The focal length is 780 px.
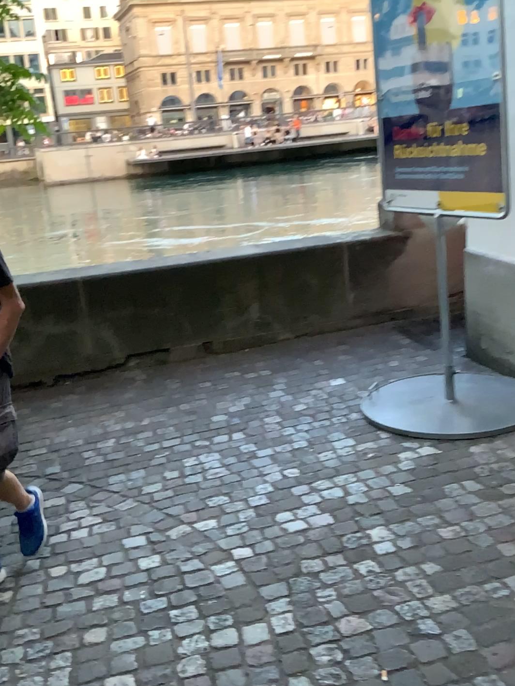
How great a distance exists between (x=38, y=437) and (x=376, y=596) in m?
2.54

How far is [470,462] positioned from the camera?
3.43 m

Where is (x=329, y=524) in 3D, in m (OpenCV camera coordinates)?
(0.28, 0.71, 3.06)

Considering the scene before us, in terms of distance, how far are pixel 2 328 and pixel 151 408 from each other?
2.10m

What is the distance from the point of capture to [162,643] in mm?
2426

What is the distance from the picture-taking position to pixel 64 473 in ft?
12.8

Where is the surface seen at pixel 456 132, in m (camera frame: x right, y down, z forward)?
(0.95, -1.01, 3.65)

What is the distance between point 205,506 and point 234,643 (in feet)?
3.32

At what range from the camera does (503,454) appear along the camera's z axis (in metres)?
3.47

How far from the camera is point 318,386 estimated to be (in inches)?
185

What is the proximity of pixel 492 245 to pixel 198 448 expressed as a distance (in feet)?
6.75

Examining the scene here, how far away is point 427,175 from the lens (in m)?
3.94

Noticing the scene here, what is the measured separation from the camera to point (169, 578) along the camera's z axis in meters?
2.80

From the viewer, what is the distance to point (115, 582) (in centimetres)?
283

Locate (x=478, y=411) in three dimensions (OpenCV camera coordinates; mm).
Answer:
(1117, 347, 3928)

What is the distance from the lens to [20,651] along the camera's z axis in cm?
247
